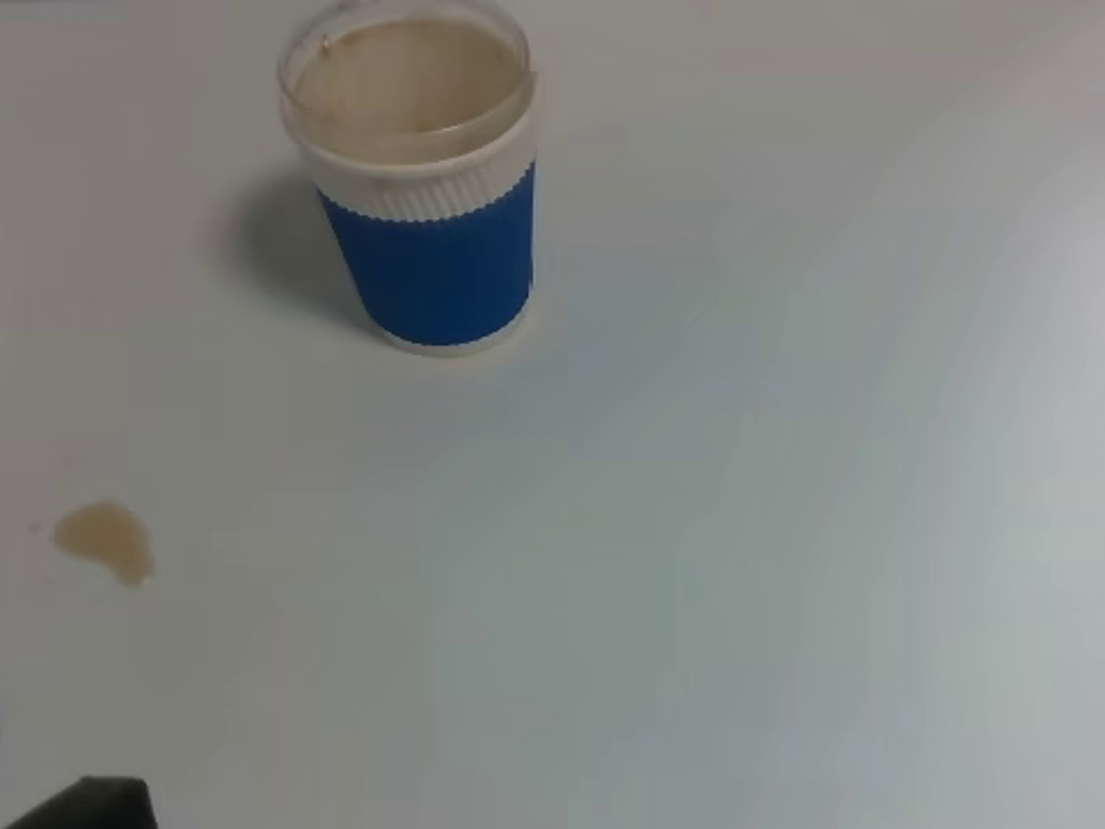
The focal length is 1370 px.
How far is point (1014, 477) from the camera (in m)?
0.434
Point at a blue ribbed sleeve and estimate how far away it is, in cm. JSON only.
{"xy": [440, 273], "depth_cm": 42.9}
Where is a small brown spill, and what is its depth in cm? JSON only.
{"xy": [104, 541], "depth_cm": 41.0}
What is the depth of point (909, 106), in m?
0.552
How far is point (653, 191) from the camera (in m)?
0.517
